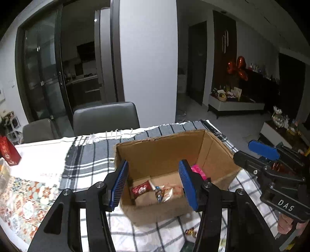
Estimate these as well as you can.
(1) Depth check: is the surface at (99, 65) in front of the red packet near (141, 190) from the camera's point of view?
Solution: no
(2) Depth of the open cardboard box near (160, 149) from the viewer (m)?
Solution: It's 0.283m away.
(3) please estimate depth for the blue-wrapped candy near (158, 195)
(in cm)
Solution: That's 27.9cm.
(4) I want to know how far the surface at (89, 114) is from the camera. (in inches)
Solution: Depth: 22.1in.
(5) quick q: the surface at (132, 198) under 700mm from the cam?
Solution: yes
